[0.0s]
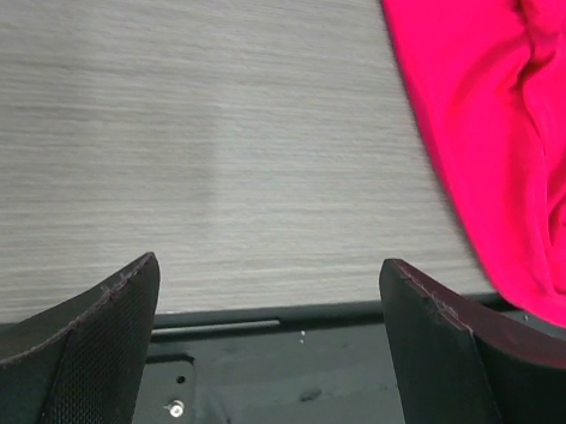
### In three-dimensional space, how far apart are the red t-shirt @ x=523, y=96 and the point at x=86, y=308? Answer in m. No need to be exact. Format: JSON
{"value_m": 0.37}

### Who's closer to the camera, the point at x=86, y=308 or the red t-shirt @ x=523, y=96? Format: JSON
{"value": "point at x=86, y=308"}

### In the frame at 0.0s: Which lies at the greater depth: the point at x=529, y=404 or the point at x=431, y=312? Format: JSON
{"value": "point at x=431, y=312"}

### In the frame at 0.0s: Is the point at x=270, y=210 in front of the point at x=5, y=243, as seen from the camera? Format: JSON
{"value": false}

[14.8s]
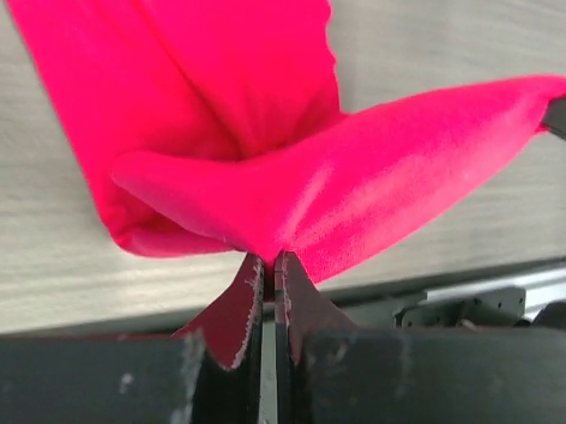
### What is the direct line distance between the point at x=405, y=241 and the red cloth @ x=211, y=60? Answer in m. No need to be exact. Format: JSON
{"value_m": 0.25}

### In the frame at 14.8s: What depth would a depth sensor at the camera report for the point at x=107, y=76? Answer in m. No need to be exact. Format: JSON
{"value_m": 0.29}

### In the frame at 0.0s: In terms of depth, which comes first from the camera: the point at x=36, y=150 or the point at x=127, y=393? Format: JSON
{"value": "point at x=127, y=393"}

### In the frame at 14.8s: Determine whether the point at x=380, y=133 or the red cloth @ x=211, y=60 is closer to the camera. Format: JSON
{"value": "point at x=380, y=133"}

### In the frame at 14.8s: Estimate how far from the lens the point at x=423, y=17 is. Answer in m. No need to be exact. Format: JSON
{"value_m": 0.43}

